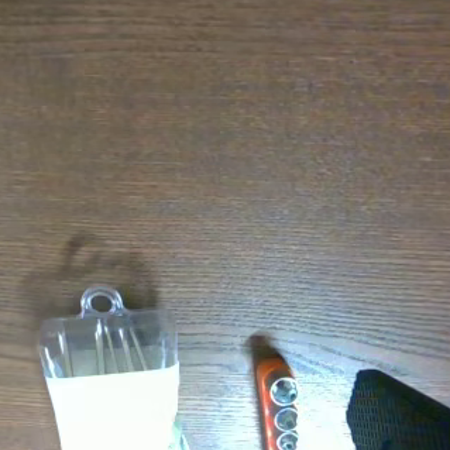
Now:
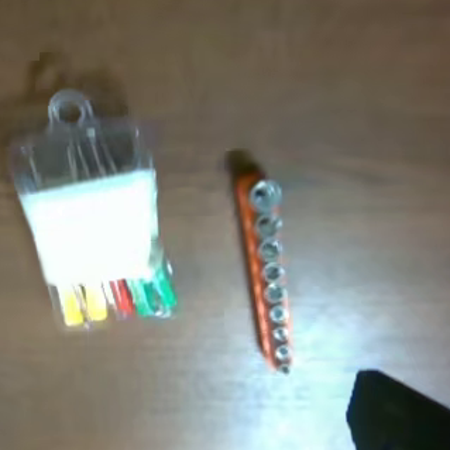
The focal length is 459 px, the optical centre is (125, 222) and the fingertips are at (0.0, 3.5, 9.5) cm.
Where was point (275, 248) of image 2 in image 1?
[294, 441]
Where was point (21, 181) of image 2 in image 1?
[49, 360]
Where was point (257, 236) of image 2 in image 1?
[276, 426]
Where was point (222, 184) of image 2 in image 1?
[243, 366]
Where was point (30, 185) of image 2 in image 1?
[57, 369]
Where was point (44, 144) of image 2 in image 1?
[75, 332]
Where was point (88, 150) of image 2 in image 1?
[116, 340]
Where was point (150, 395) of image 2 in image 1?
out of view
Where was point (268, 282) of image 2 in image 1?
out of view
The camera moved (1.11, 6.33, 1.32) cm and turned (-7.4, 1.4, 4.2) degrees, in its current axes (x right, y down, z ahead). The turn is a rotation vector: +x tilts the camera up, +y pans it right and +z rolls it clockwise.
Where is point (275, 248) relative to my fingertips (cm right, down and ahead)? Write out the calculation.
Same point in image 1: (294, 441)
Lens distortion: small
Corrected for the turn = (294, 441) rotated by (7.4, -1.4, -4.2) degrees = (286, 359)
Shift in y = 359 − 248 = 111 px
Pixels from centre = 359 − 222 = 137 px
Depth = (focal length × move down − pixels from centre × move ahead) ÷ shift = (459 × 6.33 − 137 × 1.32) ÷ 111 = (2905.47 − 180.84) ÷ 111 = 2724.63 ÷ 111 = 24.5 cm
Right of the camera = (x − centre x) × depth ÷ focal length = (275 − 125) × 24.5 ÷ 459 = 8.0 cm
Down from the camera = (y − centre y) × depth ÷ focal length = (248 − 222) × 24.5 ÷ 459 = 1.4 cm
Offset = (right, down, depth) − fingertips = (8.0, 1.4, 24.5) − (0.0, 3.5, 9.5) = (8.0, -2.1, 15.0) cm
Between the fingers? no
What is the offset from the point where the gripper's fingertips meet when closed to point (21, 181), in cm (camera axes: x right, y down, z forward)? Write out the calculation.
Same point in image 1: (49, 360)
Lens distortion: small
Corrected for the turn = (49, 360) rotated by (7.4, -1.4, -4.2) degrees = (48, 303)
Shift in y = 303 − 181 = 122 px
Pixels from centre = 303 − 222 = 81 px
Depth = (focal length × move down − pixels from centre × move ahead) ÷ shift = (459 × 6.33 − 81 × 1.32) ÷ 122 = (2905.47 − 106.92) ÷ 122 = 2798.55 ÷ 122 = 22.9 cm
Right of the camera = (x − centre x) × depth ÷ focal length = (21 − 125) × 22.9 ÷ 459 = -5.2 cm
Down from the camera = (y − centre y) × depth ÷ focal length = (181 − 222) × 22.9 ÷ 459 = -2.0 cm
Offset = (right, down, depth) − fingertips = (-5.2, -2.0, 22.9) − (0.0, 3.5, 9.5) = (-5.2, -5.5, 13.4) cm
Between the fingers? no
